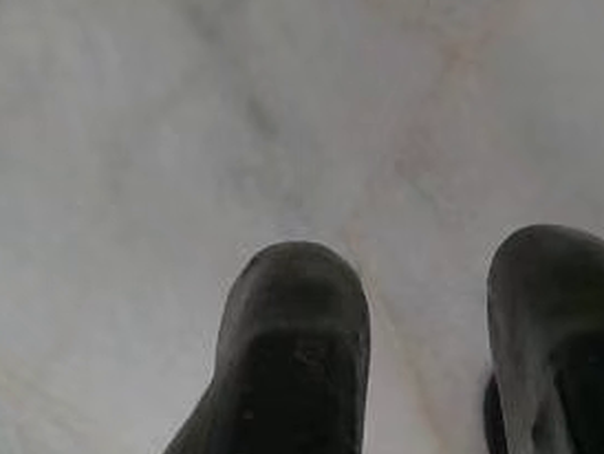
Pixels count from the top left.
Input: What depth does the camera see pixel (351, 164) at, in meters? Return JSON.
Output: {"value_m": 0.659}
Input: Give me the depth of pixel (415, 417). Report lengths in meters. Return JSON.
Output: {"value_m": 0.639}
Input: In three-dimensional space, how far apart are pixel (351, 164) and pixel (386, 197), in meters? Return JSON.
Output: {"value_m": 0.036}
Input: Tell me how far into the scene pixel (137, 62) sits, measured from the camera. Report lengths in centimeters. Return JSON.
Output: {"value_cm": 68.2}
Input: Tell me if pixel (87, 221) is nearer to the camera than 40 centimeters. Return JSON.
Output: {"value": false}
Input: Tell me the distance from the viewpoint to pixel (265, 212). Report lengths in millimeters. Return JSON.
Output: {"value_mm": 663}
